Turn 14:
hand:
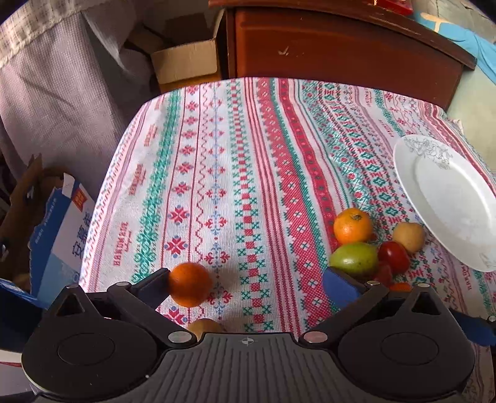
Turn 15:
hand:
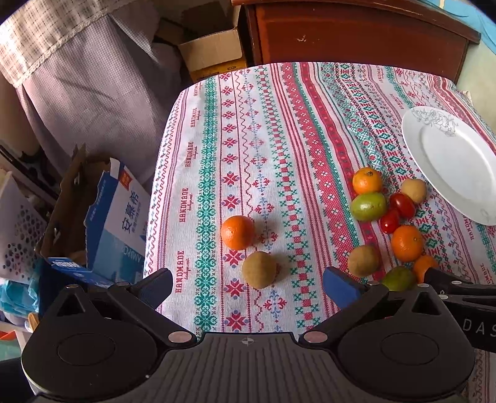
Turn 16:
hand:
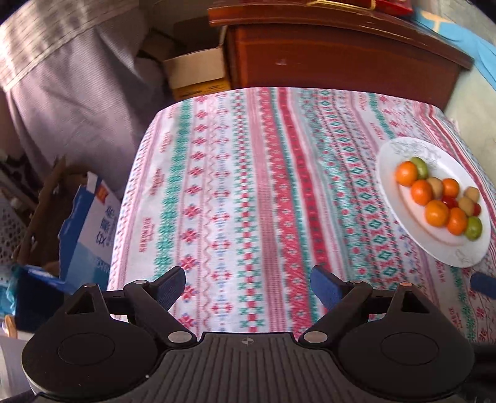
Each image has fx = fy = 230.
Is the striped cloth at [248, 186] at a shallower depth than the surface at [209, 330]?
no
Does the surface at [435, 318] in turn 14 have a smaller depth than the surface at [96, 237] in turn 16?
yes
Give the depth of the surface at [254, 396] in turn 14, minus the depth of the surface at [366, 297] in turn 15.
-0.042 m
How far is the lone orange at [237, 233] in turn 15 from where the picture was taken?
0.193 m
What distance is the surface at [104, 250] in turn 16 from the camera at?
0.434 m
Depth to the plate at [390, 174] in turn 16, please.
0.252 m
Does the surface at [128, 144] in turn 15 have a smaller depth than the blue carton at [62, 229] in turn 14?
no
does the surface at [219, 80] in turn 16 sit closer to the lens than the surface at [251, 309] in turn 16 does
no
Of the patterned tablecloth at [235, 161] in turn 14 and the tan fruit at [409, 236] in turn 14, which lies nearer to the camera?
the tan fruit
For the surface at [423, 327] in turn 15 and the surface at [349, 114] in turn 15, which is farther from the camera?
the surface at [349, 114] in turn 15
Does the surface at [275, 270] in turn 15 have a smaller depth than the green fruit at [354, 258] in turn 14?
no
